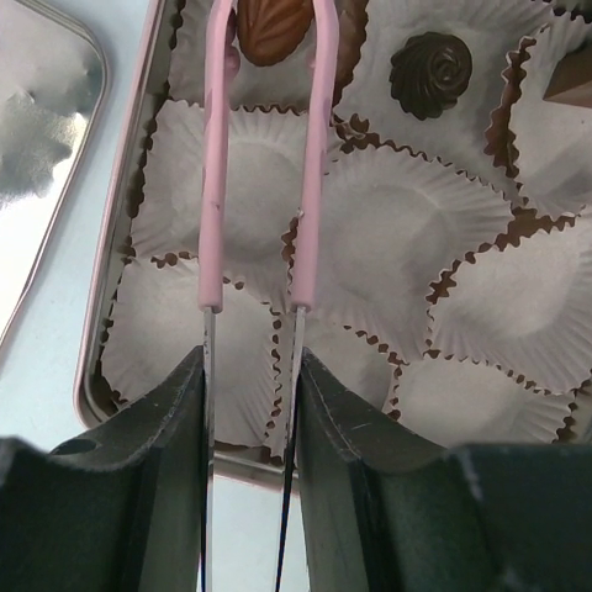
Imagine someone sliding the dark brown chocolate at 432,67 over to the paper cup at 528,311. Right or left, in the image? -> right
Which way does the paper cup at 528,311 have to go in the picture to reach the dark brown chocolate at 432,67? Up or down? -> up
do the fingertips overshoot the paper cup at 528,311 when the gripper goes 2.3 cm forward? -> no
